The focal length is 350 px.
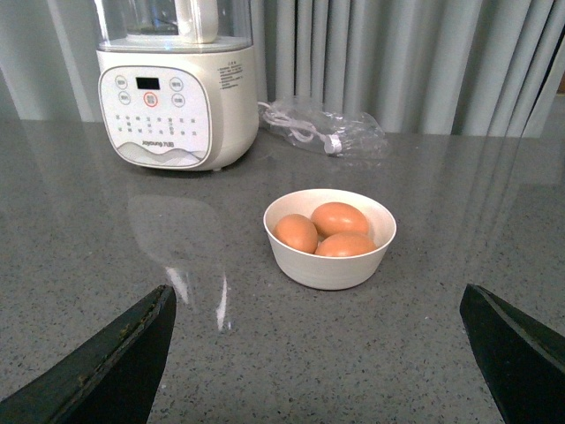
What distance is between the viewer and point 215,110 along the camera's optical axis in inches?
17.48

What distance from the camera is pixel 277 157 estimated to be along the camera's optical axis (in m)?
0.576

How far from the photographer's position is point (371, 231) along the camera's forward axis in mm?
335

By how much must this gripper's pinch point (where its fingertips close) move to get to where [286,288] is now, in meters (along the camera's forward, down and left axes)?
(0.204, 0.040, 0.005)

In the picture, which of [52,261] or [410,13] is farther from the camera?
[410,13]

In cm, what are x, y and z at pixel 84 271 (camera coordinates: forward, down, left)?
(32.2, 5.1, 18.4)

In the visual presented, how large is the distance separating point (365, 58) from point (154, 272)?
21.28 inches

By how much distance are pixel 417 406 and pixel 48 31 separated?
0.860m

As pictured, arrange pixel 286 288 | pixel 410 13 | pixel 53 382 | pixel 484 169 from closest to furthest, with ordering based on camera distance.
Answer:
pixel 53 382, pixel 286 288, pixel 484 169, pixel 410 13

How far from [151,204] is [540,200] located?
1.631ft

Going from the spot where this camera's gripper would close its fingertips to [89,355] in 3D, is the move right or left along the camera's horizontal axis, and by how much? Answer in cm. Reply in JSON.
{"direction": "left", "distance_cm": 4.7}

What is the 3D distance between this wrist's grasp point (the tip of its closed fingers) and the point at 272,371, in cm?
15.7

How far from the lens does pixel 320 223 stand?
0.337m

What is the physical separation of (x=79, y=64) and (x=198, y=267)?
60.0 cm

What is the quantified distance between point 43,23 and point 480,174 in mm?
836

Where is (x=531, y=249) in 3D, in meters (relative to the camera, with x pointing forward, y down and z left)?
(0.358, 0.034, -0.255)

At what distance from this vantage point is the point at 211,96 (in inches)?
17.06

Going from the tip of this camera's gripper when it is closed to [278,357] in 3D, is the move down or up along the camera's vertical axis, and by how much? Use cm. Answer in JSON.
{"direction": "down", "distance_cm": 7.6}

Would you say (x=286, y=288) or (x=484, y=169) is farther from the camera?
(x=484, y=169)

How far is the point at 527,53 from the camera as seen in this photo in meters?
0.604

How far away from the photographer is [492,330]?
87mm

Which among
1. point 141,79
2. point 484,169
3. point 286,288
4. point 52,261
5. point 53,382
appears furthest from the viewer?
point 484,169

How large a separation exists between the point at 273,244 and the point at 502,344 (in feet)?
0.741

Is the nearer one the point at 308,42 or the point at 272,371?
the point at 272,371

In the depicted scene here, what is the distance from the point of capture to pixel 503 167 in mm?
549

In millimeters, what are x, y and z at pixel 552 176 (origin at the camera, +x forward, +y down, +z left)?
(519, -60, -401)

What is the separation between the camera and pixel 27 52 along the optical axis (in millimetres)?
711
